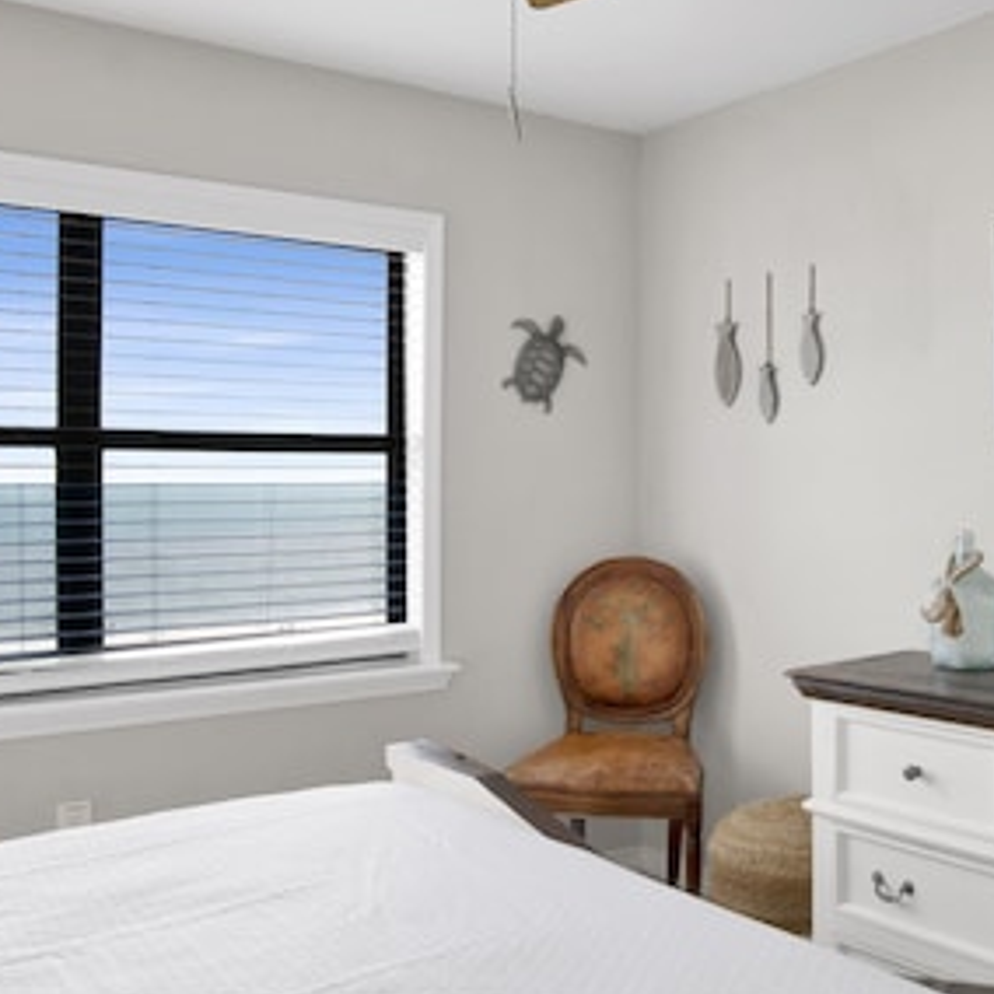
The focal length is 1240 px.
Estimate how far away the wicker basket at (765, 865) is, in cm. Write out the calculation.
Endpoints: (794, 795), (794, 935)
Real size ≈ 34.1 cm
Apparent size = 935 - 795 = 140 px
Distance = focal length × real size / apparent size = 1240 × 34.1 / 140 = 302.0 cm
